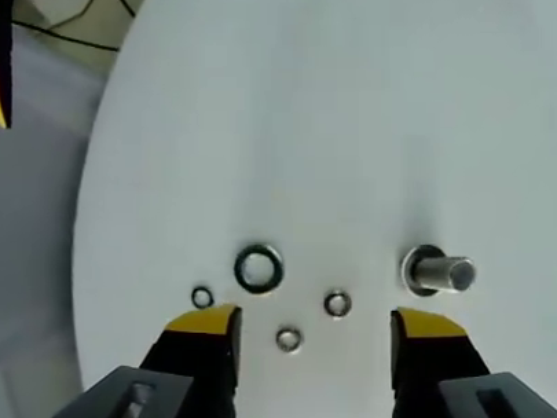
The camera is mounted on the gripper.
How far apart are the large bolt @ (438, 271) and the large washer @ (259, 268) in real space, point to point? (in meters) Roughly 0.12 m
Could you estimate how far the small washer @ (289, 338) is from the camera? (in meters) Roughly 0.19 m
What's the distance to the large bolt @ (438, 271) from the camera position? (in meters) Roughly 0.14 m
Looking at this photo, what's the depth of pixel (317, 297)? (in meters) Roughly 0.19 m
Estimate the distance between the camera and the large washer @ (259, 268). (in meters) Roughly 0.20 m
